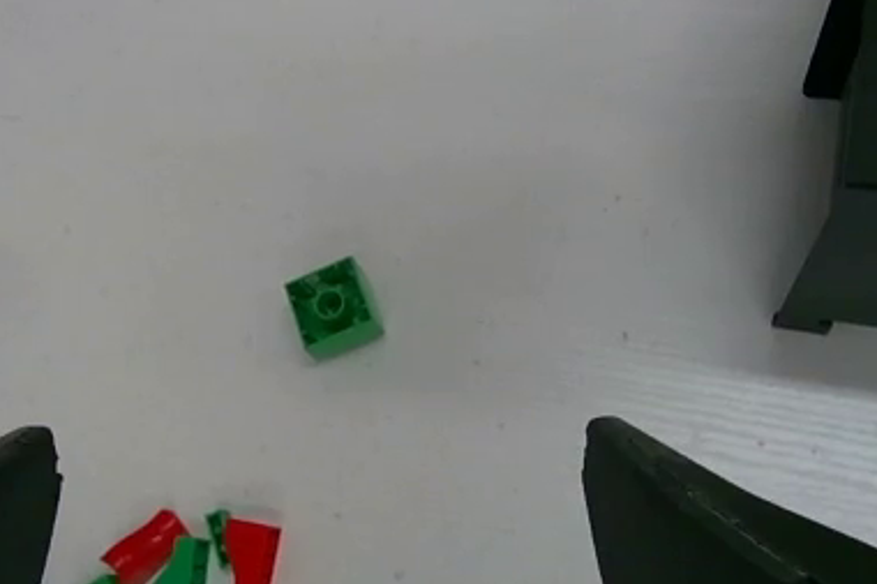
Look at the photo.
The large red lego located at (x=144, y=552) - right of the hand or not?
nope
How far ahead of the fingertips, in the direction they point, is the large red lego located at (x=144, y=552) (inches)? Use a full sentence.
In the gripper's forward direction, the gap from the tips to the large red lego located at (x=144, y=552) measures 3.5 inches.
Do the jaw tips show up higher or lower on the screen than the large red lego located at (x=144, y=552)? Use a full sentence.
The jaw tips are higher in the image.
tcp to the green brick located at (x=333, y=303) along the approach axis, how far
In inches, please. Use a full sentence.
The axial distance from the jaws to the green brick located at (x=333, y=303) is 6.9 inches.
